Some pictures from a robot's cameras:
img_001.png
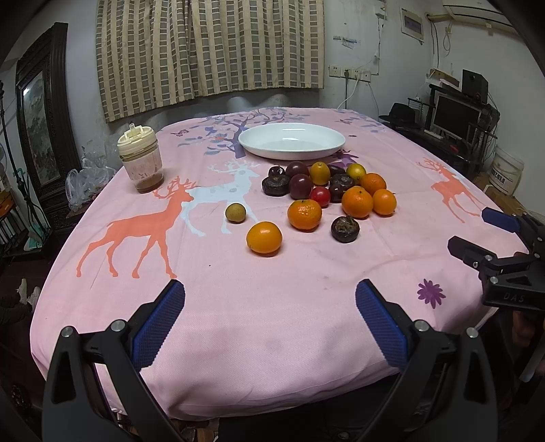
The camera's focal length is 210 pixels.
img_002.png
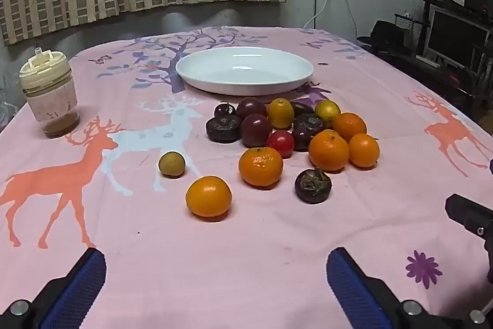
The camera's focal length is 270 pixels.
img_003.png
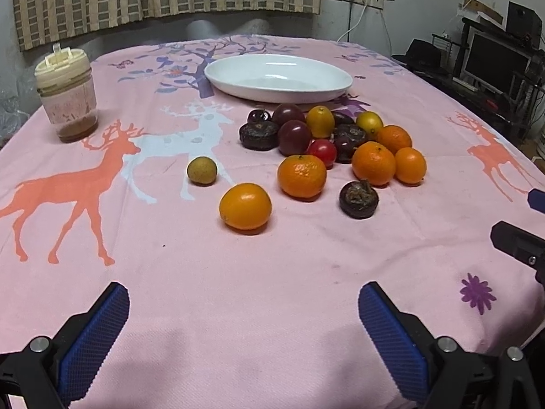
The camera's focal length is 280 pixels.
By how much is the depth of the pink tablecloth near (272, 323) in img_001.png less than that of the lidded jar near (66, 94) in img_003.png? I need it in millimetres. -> 125
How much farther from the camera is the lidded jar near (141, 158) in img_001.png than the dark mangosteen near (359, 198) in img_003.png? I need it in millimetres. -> 98
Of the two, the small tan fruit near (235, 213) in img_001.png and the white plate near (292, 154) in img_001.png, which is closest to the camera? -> small tan fruit
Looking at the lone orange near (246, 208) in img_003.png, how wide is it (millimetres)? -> 39
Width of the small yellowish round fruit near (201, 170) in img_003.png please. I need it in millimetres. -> 29
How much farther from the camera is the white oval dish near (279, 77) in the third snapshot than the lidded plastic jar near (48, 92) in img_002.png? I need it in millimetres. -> 177
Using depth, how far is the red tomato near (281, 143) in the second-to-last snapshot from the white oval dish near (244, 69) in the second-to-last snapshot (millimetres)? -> 298
